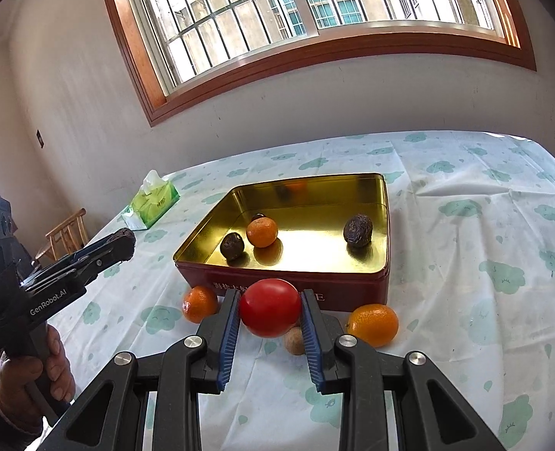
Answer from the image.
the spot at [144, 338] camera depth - 231 mm
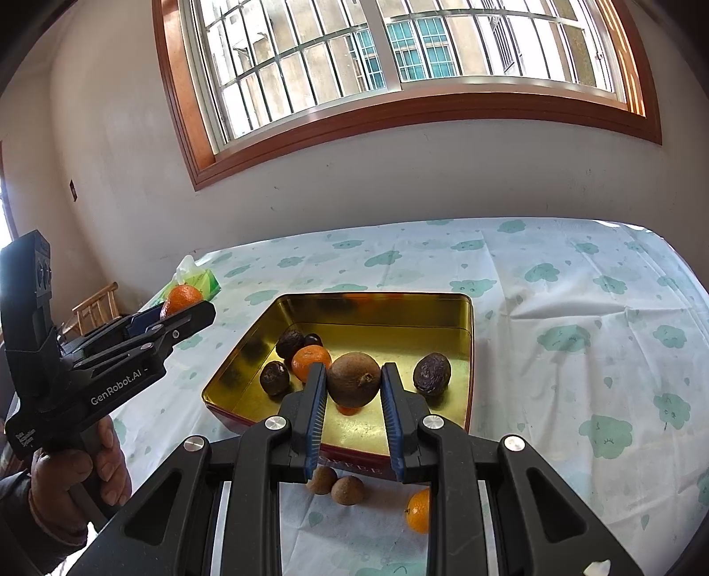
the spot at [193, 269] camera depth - 478 mm
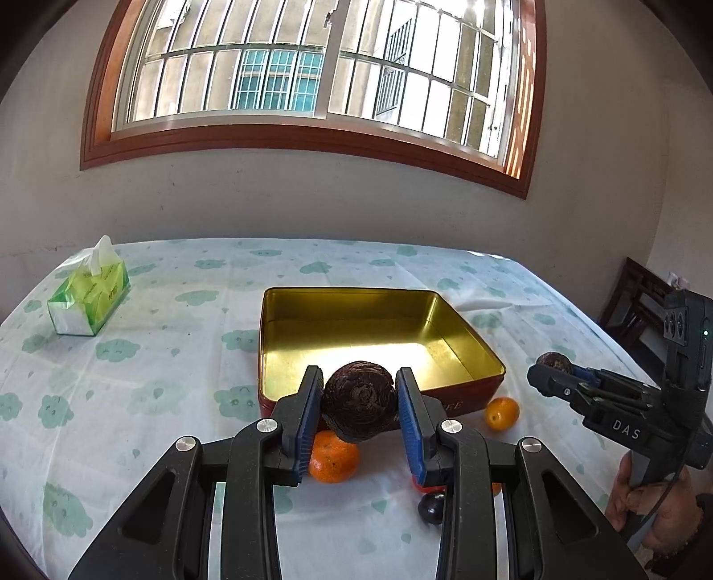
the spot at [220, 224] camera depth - 664 mm
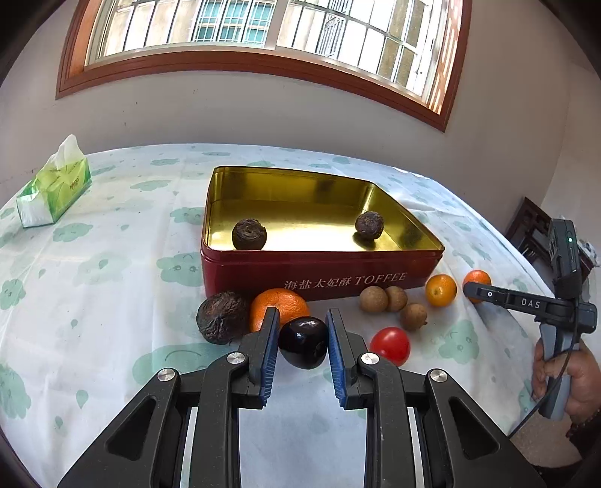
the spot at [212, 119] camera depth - 570 mm
